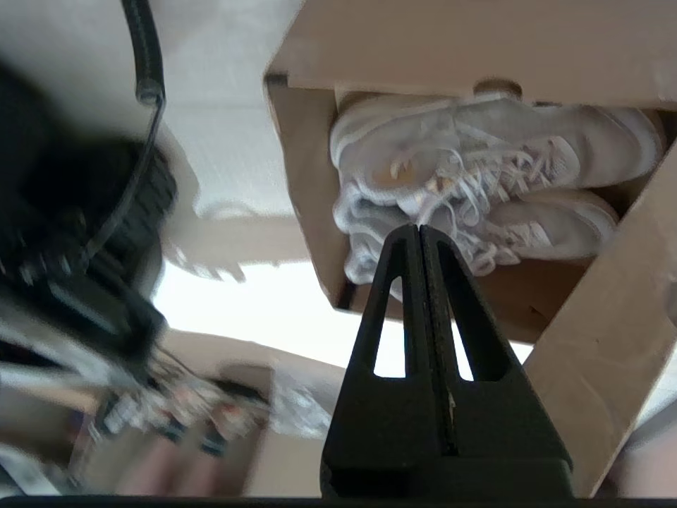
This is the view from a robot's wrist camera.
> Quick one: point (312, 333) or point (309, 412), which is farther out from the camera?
point (309, 412)
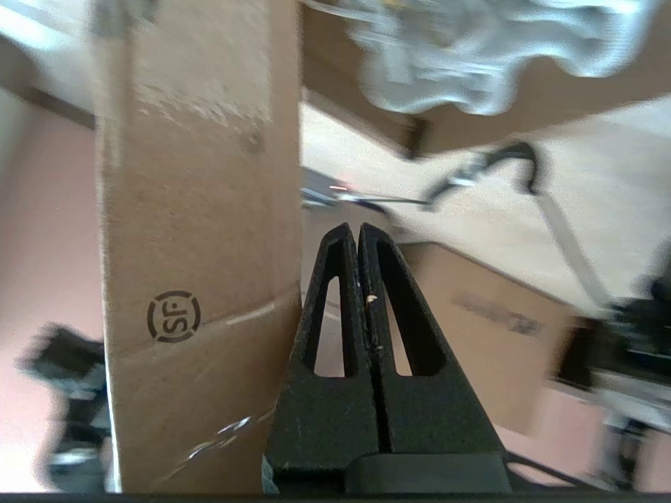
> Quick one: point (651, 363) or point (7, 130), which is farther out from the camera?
point (7, 130)
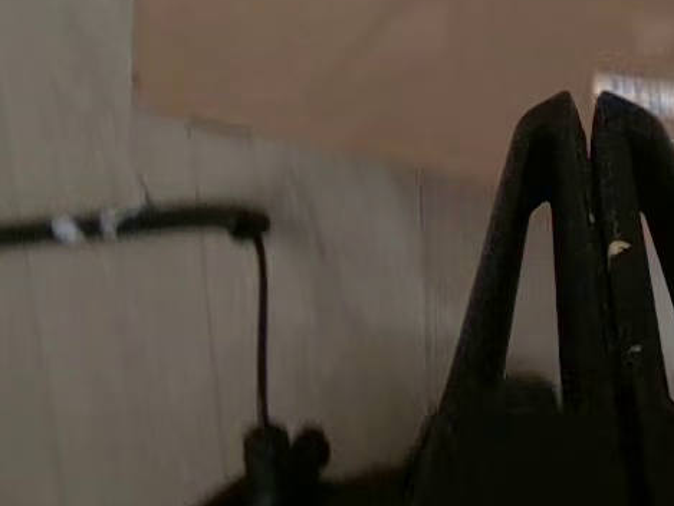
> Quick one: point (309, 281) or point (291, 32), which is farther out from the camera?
point (309, 281)
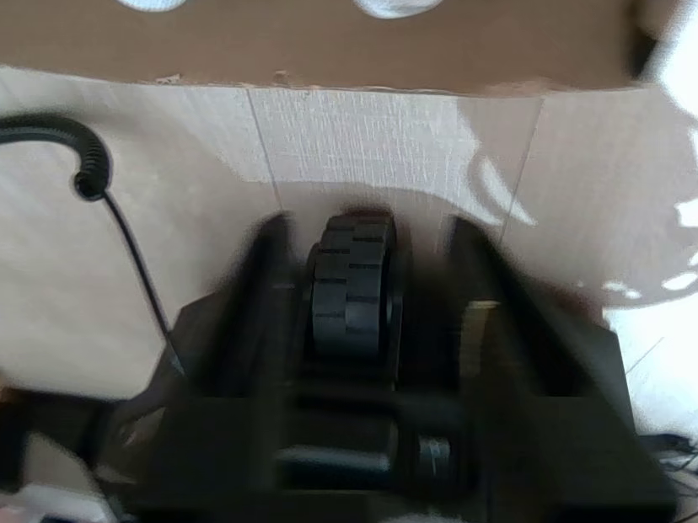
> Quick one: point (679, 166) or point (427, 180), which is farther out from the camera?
point (427, 180)
